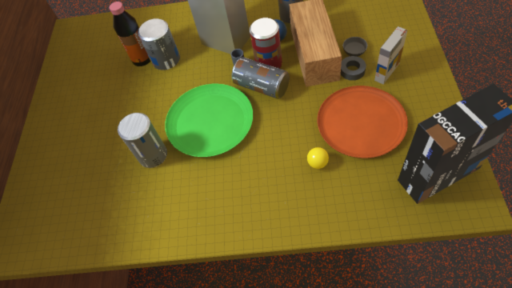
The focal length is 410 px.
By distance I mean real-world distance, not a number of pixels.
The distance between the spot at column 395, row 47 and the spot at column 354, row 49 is 149 millimeters.
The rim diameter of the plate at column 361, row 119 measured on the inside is 187 millimeters.
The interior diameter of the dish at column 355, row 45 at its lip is 56 millimeters.
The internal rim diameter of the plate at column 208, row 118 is 200 millimeters.
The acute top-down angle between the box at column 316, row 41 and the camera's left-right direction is 82°.
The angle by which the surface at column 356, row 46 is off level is 1°.
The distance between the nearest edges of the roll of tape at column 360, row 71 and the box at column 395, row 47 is 28 millimeters.
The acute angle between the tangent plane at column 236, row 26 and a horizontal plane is 90°.
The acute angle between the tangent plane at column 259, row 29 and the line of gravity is 90°.
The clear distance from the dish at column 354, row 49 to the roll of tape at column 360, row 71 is 10 millimeters.
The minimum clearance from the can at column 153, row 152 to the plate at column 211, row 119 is 14 millimeters.
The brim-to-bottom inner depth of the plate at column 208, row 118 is 16 millimeters.
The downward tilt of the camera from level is 57°.
